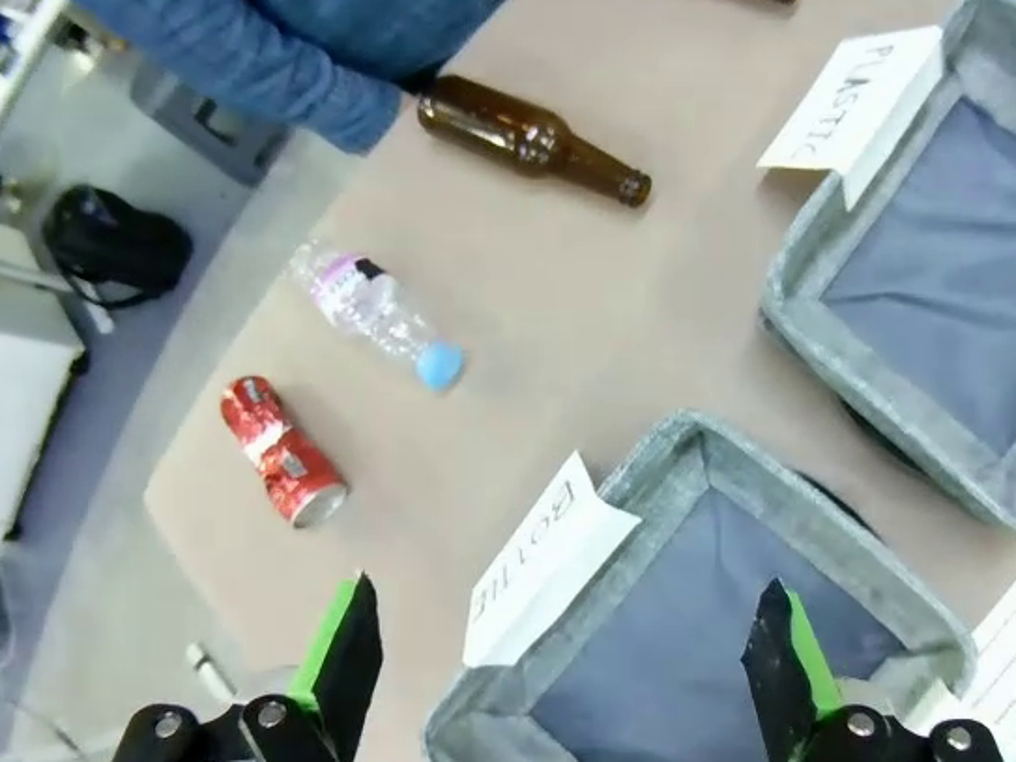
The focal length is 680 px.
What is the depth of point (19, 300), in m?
2.00
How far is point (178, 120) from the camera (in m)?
1.56
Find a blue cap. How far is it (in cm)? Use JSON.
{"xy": [442, 362], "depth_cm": 47.4}
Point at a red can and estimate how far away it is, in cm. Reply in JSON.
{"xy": [304, 485], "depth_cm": 49.9}
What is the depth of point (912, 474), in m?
0.39
